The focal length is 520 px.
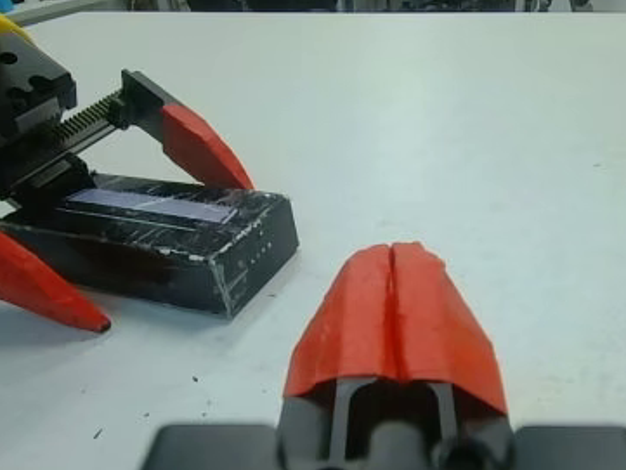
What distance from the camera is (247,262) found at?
0.209m

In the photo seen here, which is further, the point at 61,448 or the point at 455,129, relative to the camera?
the point at 455,129

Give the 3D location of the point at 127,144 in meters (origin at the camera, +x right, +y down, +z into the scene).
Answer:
(-0.128, -0.061, 0.398)

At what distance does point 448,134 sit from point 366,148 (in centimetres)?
5.4

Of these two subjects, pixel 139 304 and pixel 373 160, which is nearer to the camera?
pixel 139 304

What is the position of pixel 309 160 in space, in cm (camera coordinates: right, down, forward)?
(-0.1, -4.5, 32.8)

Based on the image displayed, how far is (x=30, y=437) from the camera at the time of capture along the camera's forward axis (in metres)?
0.160

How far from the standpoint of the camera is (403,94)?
16.13 inches

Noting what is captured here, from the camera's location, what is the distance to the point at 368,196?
27.5 centimetres

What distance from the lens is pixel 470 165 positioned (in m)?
0.289

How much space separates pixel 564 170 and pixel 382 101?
171 mm

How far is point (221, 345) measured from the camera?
0.187 metres

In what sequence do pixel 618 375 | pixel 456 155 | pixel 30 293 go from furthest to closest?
pixel 456 155, pixel 30 293, pixel 618 375

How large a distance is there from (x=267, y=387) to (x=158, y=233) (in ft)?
0.266

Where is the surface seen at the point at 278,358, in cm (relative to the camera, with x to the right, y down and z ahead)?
(-1.2, 4.2, 17.7)

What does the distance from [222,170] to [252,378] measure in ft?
0.357

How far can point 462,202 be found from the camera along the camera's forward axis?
0.253 metres

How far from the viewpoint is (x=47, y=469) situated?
5.87 inches

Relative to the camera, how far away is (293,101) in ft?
1.412

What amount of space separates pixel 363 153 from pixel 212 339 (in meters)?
0.172

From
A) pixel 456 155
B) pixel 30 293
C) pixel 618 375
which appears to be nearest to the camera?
pixel 618 375

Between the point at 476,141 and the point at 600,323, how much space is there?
0.577ft
